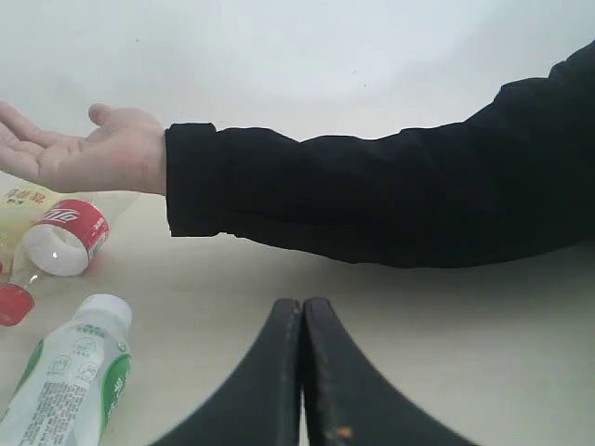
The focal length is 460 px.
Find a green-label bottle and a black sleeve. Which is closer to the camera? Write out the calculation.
Green-label bottle: pixel (69, 380), depth ~ 26.5 cm
Black sleeve: pixel (371, 195), depth ~ 30.8 cm
Comparison: 26.5 < 30.8
Closer to the camera: green-label bottle
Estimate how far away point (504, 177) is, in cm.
30.8
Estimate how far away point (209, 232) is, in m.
0.33
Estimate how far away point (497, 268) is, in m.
0.40
